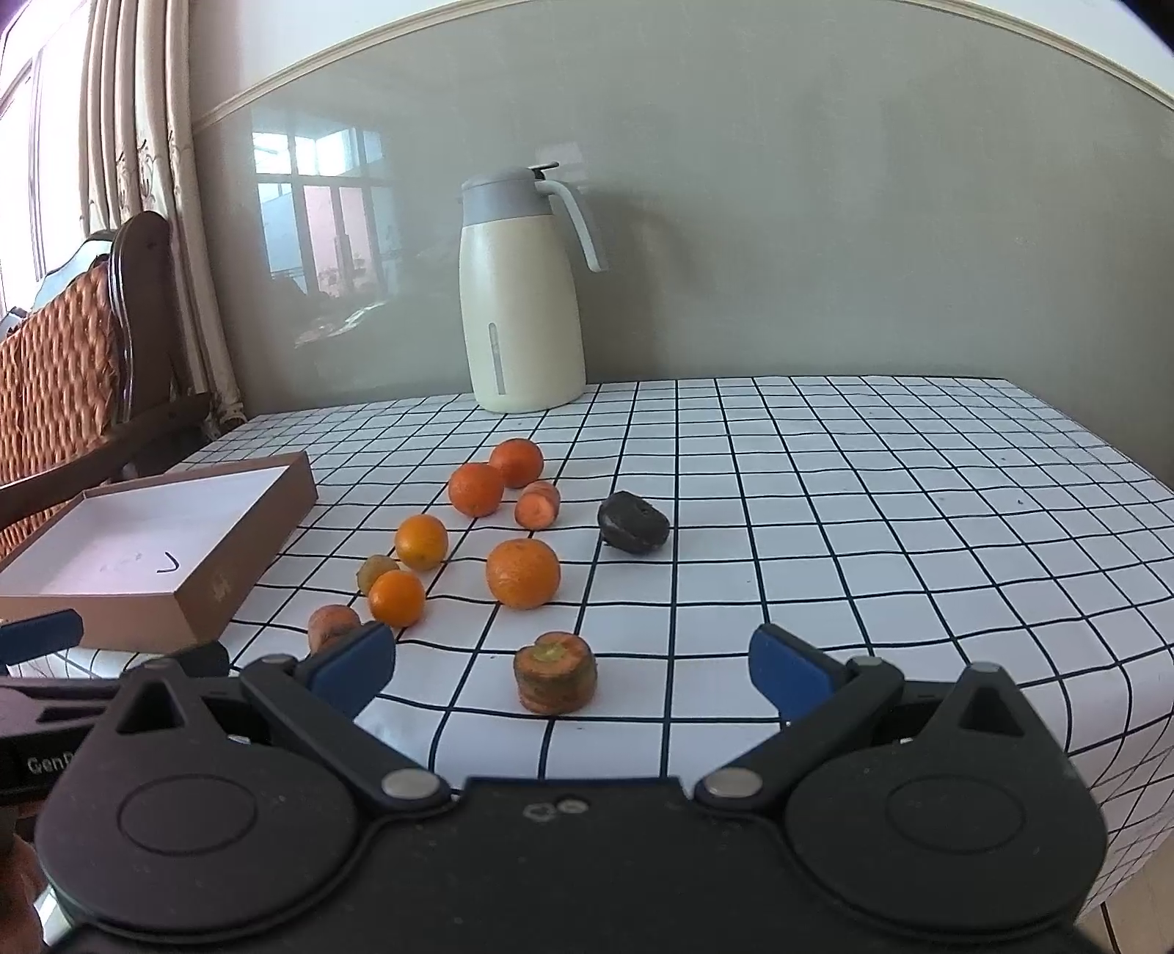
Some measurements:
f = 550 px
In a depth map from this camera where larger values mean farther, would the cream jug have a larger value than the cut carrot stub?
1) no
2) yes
2
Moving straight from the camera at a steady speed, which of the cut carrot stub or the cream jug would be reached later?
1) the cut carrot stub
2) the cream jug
2
